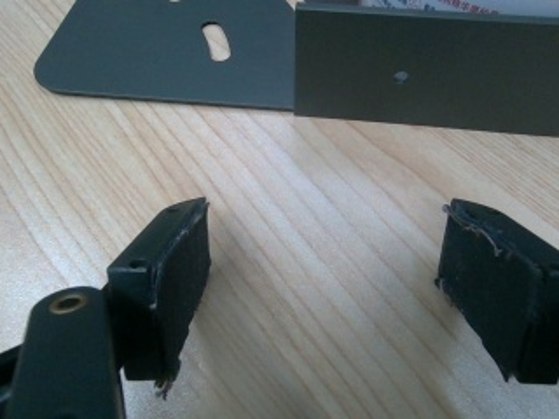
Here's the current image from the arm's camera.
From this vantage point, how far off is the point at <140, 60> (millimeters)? Roughly 149mm.
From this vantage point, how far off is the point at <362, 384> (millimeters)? Roughly 92mm.
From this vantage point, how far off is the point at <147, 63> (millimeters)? Roughly 148mm.
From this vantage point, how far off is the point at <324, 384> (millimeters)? Roughly 93mm.
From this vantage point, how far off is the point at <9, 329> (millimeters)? Roughly 101mm.
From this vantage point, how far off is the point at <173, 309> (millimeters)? Roughly 70mm.
